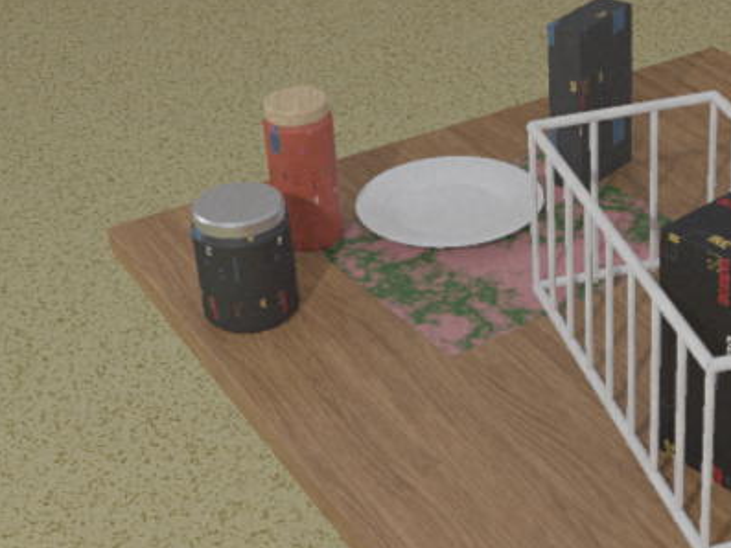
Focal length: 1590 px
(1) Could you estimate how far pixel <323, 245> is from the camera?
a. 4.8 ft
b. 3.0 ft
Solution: a
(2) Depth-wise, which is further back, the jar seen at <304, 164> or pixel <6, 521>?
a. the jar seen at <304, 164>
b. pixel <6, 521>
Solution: b
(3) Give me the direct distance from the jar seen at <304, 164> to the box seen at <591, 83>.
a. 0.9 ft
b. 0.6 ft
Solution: a
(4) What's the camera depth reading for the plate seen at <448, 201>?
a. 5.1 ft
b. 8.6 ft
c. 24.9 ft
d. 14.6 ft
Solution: a
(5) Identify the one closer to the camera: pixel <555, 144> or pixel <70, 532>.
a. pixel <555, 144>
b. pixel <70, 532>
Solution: a
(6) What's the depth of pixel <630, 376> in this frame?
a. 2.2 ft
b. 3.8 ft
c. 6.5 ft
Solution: b
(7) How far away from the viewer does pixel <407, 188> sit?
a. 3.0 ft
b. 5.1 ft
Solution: b
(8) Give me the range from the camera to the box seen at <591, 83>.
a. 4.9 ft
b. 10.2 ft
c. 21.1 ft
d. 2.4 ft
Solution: a
